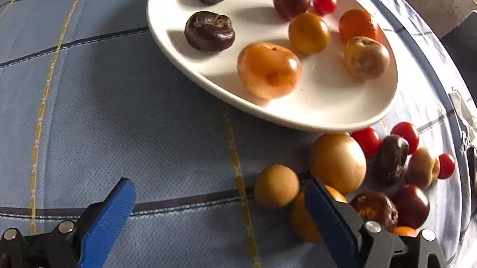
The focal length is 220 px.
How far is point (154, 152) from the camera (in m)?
0.147
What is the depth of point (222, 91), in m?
0.125
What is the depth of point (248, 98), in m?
0.154
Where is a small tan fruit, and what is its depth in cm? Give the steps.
Location: (275, 187)
Edges: (257, 203), (294, 171)
Span in the image = √((294 - 257)² + (203 - 171)²) = 49 px
True span ≈ 2.9 cm
Depth = focal length × true span / span in the image = 220 × 2.9 / 49 = 13.0 cm
